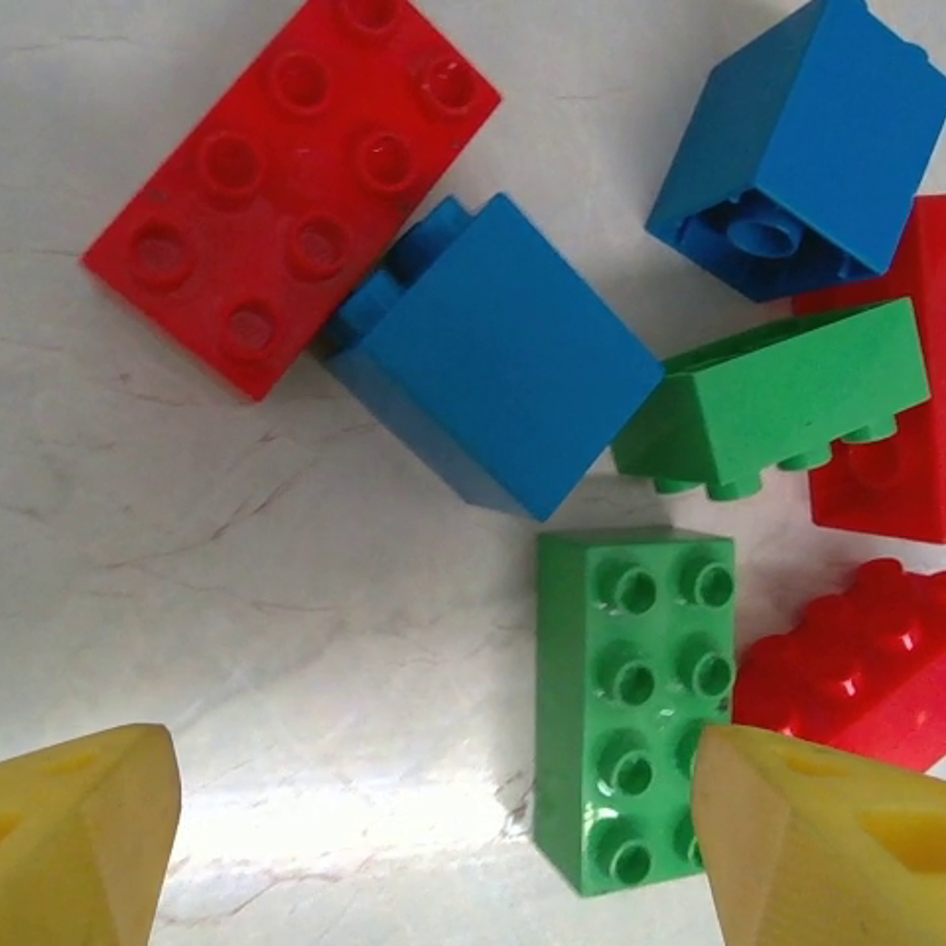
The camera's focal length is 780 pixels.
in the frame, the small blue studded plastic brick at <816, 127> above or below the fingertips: above
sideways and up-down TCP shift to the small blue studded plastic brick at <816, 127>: right: 64 mm and up: 68 mm
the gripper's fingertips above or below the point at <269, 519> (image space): below
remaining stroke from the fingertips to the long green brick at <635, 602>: 44 mm
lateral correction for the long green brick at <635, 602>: right
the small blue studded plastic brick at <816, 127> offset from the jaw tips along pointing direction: 73 mm
